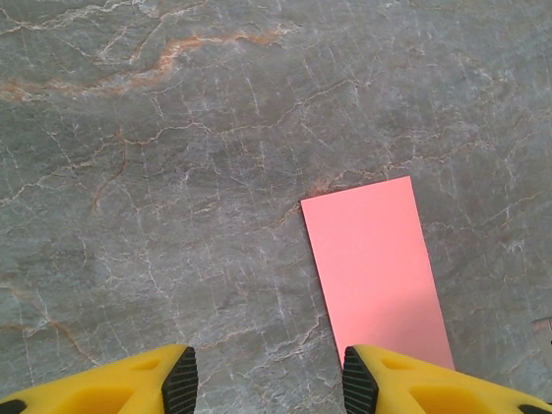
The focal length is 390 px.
The distance between the lens and the spot at pixel column 403, row 111 is 287 mm.
Of the two, the spot at pixel column 492, row 190 and the spot at pixel column 428, row 288, the farther is the spot at pixel column 492, row 190.
The z-distance from the camera to the spot at pixel column 291, row 119 is 237 mm.
Of the pair the spot at pixel column 17, row 216 and the spot at pixel column 144, row 391, the one farther out is the spot at pixel column 17, row 216.
The z-distance from the camera to the spot at pixel column 376, row 321 is 246 mm.
The vector from the spot at pixel column 144, row 391 to the spot at pixel column 403, row 111 has a length of 270 mm.
